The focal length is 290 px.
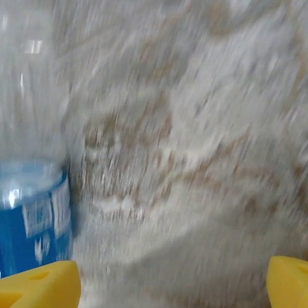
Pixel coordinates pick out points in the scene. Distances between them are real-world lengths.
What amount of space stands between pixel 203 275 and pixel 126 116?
2.81 inches

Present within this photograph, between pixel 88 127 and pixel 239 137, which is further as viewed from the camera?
pixel 88 127

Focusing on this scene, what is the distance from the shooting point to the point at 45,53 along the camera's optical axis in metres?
0.139

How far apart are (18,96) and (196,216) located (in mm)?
116

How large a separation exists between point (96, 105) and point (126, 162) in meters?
0.028

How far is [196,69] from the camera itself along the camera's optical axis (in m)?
0.097

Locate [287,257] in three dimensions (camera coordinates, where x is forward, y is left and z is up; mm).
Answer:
(84, -41, -32)

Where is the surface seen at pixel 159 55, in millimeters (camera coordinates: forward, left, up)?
(104, -2, 35)

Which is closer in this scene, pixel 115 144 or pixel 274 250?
pixel 274 250

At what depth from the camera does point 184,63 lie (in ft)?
0.324

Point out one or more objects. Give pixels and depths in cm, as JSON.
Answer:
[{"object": "blue label", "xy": [0, 214], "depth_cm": 10.3}]

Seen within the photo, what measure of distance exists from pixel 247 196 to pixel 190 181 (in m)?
0.022

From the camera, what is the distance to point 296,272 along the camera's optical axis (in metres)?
0.074

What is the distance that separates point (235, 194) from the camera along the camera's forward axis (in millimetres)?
97

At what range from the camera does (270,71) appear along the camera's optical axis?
0.083 metres

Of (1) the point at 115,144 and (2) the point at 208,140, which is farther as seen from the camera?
(1) the point at 115,144

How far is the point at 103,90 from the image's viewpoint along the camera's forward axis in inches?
4.83

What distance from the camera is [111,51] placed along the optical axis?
11.6 cm
